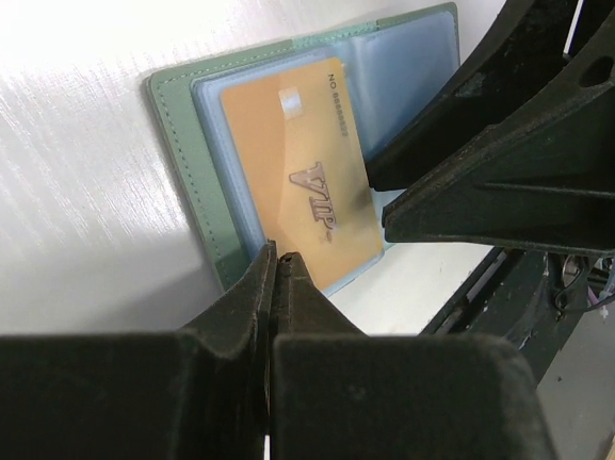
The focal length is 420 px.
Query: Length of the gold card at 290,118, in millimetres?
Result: 85mm.
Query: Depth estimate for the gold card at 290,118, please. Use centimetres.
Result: 15.0cm.
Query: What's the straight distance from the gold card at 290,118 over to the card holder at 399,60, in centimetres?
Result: 6.6cm.
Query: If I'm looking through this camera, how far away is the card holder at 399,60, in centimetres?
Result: 18.3cm.
